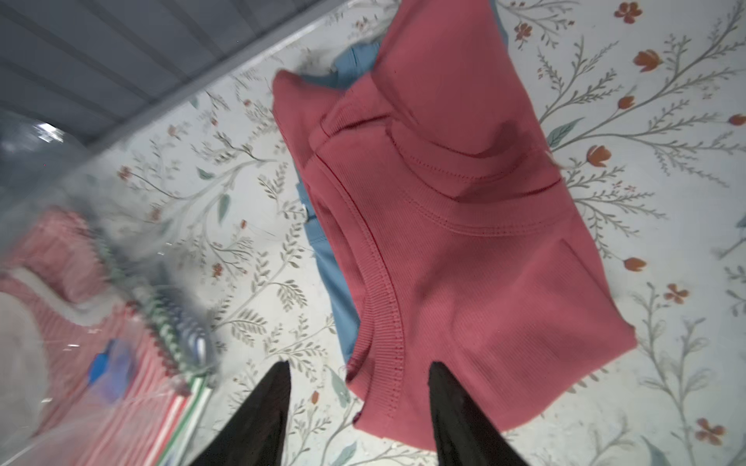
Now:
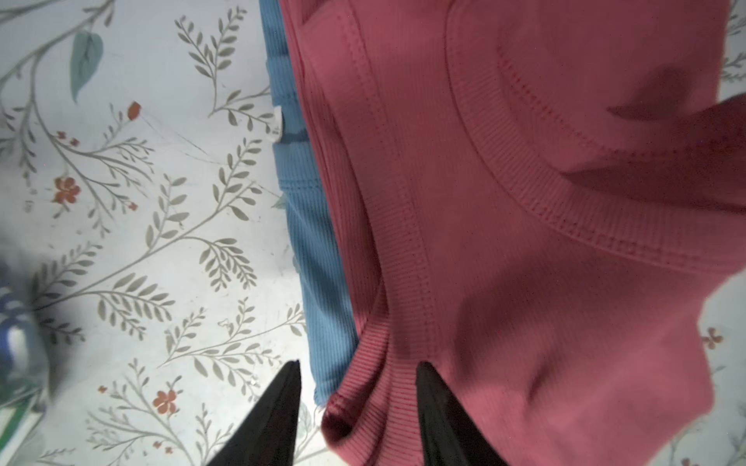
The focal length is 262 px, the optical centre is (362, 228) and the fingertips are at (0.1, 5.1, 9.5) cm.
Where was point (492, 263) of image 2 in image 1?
[423, 260]
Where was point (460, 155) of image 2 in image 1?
[392, 204]
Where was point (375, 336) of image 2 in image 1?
[367, 319]
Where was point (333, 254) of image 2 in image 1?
[342, 276]
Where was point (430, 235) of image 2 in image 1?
[384, 251]
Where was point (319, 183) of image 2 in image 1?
[325, 237]
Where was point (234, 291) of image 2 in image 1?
[296, 310]
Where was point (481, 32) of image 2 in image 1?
[386, 145]
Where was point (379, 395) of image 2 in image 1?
[372, 352]
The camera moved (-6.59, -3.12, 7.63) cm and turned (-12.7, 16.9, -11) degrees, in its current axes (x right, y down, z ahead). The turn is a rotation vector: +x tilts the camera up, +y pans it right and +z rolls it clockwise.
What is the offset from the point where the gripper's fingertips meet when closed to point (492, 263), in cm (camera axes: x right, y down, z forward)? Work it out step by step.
Same point in image 1: (423, 260)
Lens distortion: small
With the camera's turn undone = (423, 260) rotated by (12.7, -16.9, 11) degrees = (343, 205)
Disparity in x = 343 - 492 = -149 px
Pixels from centre = 343 - 362 = -19 px
Depth = (focal length * move right - pixels from centre * move ahead) / disparity = (262 * (-6.59) - (-19) * 7.63) / (-149) = (-1726.58 - (-144.97)) / (-149) = -1581.61 / (-149) = 10.6 cm
Right of the camera = (x - centre x) * depth / focal length = (492 - 362) * 10.6 / 262 = 5.3 cm
Down from the camera = (y - centre y) * depth / focal length = (263 - 228) * 10.6 / 262 = 1.4 cm
Offset = (right, down, depth) - fingertips = (5.3, 1.4, 10.6) - (0.1, 5.1, 9.5) = (5.2, -3.7, 1.1) cm
Between the fingers? no
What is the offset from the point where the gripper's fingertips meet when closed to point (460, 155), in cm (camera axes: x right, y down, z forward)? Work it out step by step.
Same point in image 1: (392, 204)
Lens distortion: small
With the camera's turn undone = (392, 204) rotated by (12.7, -16.9, 11) degrees = (324, 142)
Disparity in x = 324 - 460 = -136 px
Pixels from centre = 324 - 362 = -38 px
Depth = (focal length * move right - pixels from centre * move ahead) / disparity = (262 * (-6.59) - (-38) * 7.63) / (-136) = (-1726.58 - (-289.94)) / (-136) = -1436.64 / (-136) = 10.6 cm
Right of the camera ~ 4.0 cm
Down from the camera ~ -2.8 cm
Offset = (right, down, depth) - fingertips = (4.0, -2.8, 10.6) - (0.1, 5.1, 9.5) = (3.9, -7.9, 1.1) cm
Between the fingers? no
